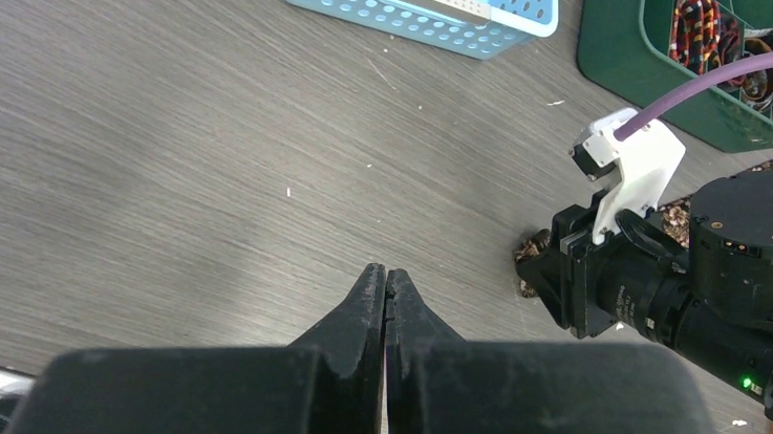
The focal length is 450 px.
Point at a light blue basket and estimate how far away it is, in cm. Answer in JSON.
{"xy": [473, 11], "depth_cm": 31.8}
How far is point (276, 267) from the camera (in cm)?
32.9
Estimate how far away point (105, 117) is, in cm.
29.2
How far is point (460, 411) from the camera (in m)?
0.03
